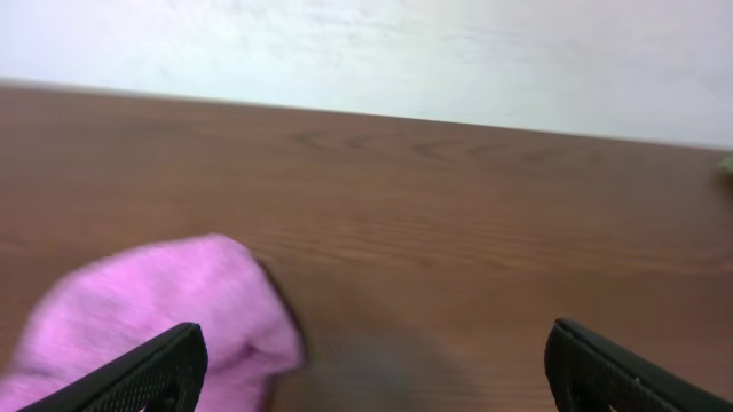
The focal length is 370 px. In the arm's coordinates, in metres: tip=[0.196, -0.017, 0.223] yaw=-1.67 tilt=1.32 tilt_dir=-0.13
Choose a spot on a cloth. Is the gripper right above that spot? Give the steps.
Cloth: pixel (191, 279)
Going straight down, the gripper lands: below the picture
Offset right in the picture ≈ -0.115 m
Offset up in the picture ≈ 0.126 m
Picture right, in the arm's axes = (cos(yaw), sin(yaw)) = (cos(-1.67), sin(-1.67)) = (-0.099, -0.995)
Picture up, in the arm's axes = (-sin(yaw), cos(yaw)) = (0.995, -0.099)
Move = offset right × picture right + offset up × picture up = -0.115 × (-0.099, -0.995) + 0.126 × (0.995, -0.099) = (0.137, 0.102) m
New position = tip + move = (0.196, -0.017) + (0.137, 0.102) = (0.333, 0.085) m
Length of the move = √(0.137² + 0.102²) = 0.171 m
Lined up (within 0.02 m)? 0.171 ≥ 0.02, so no
